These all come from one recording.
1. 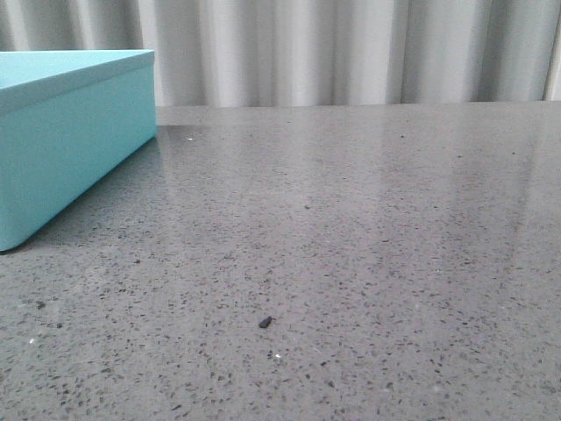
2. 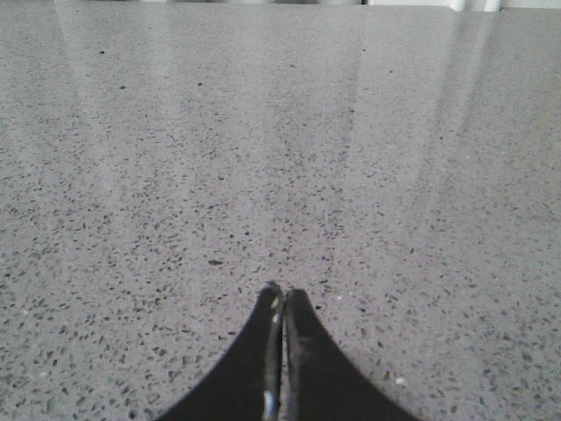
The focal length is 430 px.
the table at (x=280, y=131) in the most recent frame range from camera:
0.294 m
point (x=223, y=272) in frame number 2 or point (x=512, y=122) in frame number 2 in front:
point (x=223, y=272) in frame number 2
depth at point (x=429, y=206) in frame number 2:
0.230 m
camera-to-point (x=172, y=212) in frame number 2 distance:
0.219 m
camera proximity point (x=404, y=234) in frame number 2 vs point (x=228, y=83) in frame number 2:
point (x=404, y=234) in frame number 2
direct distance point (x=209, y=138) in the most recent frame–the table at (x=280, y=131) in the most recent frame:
0.049 m
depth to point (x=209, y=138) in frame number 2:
0.282 m
